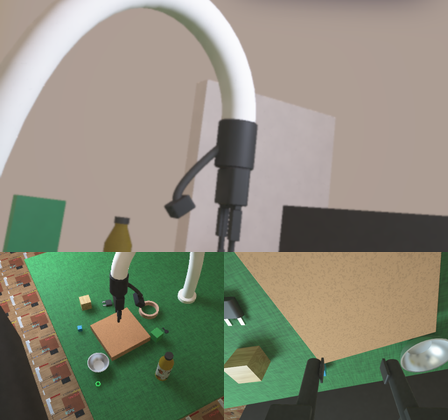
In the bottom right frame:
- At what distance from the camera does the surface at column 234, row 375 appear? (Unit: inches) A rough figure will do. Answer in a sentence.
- The estimated depth of the surface at column 234, row 375 from the camera is 10 inches.
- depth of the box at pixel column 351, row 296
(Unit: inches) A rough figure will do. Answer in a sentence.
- The box at pixel column 351, row 296 has a depth from the camera of 6 inches.
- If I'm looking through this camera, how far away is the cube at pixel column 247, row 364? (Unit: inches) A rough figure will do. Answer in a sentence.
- The camera depth at the cube at pixel column 247, row 364 is 9 inches.
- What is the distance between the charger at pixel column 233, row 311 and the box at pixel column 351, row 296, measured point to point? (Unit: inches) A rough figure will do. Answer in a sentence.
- In the real scene, the charger at pixel column 233, row 311 and the box at pixel column 351, row 296 are separated by 7 inches, point to point.
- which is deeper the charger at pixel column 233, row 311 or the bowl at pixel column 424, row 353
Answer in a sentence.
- Between the charger at pixel column 233, row 311 and the bowl at pixel column 424, row 353, the greater distance from the camera belongs to the bowl.
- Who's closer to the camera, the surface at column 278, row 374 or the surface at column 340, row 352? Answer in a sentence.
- Of the surface at column 278, row 374 and the surface at column 340, row 352, the lower depth value goes to the surface at column 340, row 352.
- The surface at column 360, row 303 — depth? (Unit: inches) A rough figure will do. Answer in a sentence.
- The picture puts the surface at column 360, row 303 at a depth of 7 inches.
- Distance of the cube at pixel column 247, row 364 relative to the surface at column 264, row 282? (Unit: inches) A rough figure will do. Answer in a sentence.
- The 3D distance between the surface at column 264, row 282 and the cube at pixel column 247, row 364 comes to 6 inches.
